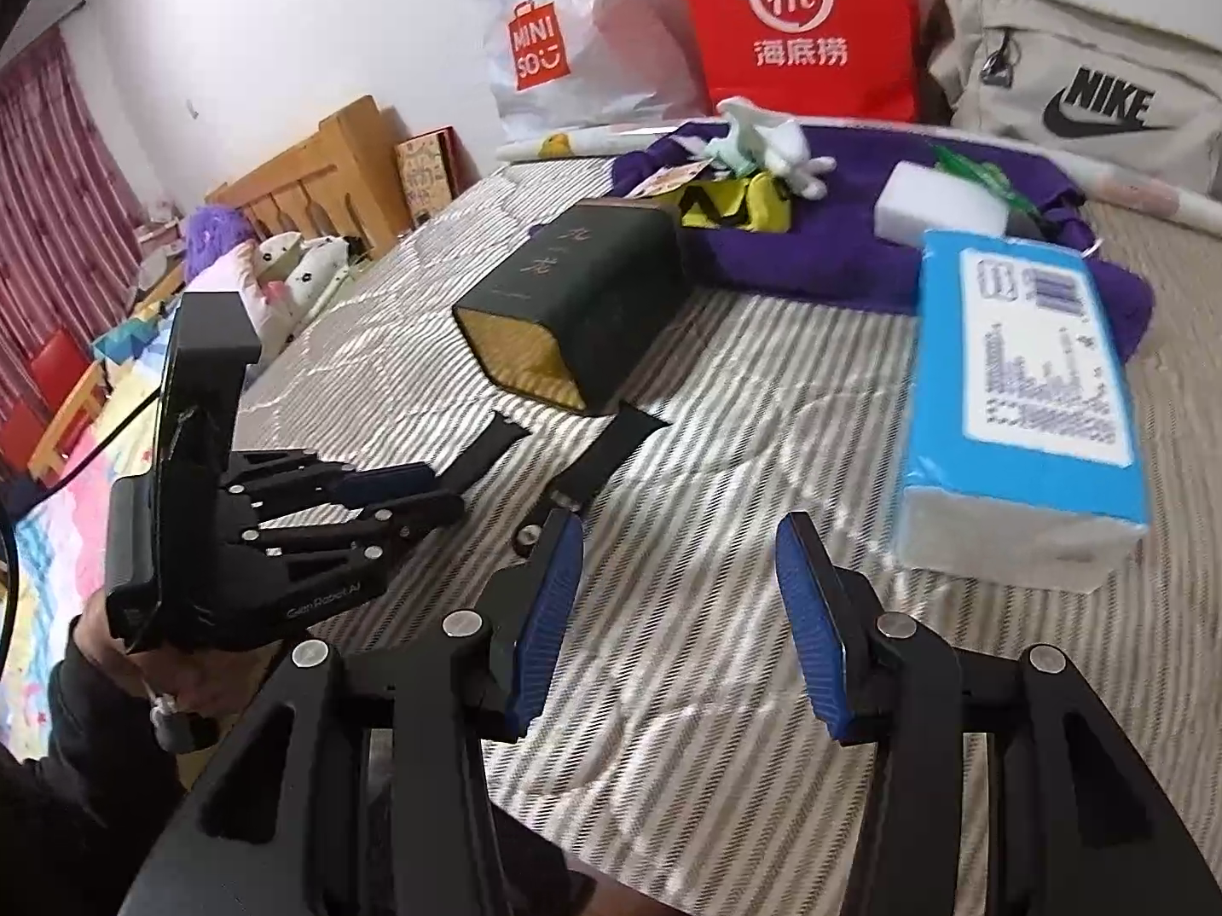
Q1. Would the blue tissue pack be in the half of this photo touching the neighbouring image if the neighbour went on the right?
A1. yes

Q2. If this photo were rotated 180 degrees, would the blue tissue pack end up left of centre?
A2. yes

